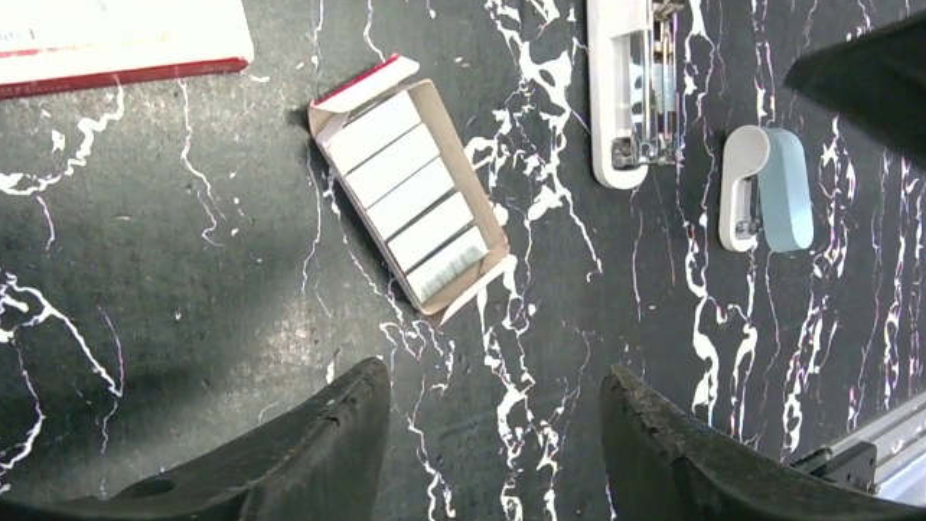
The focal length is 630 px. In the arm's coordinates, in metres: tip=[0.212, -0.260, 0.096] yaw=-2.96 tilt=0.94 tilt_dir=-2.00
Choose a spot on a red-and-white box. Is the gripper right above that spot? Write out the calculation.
Red-and-white box: pixel (39, 20)
Where the gripper would land: (344, 324)
Gap right in the image ≈ -0.080 m
Gap up in the image ≈ 0.082 m
Image right, in the arm's axes = (cos(yaw), sin(yaw)) = (cos(-2.96), sin(-2.96)) = (-0.984, -0.181)
Image up, in the arm's axes = (-sin(yaw), cos(yaw)) = (0.181, -0.984)
Move = gap right × image right + gap up × image up = -0.080 × (-0.984, -0.181) + 0.082 × (0.181, -0.984) = (0.094, -0.066) m
Goal = tip + move = (0.212, -0.260) + (0.094, -0.066) = (0.306, -0.326) m
Distance to move = √(0.094² + (-0.066)²) = 0.115 m
Lined up (within 0.02 m)? 0.115 ≥ 0.02, so no
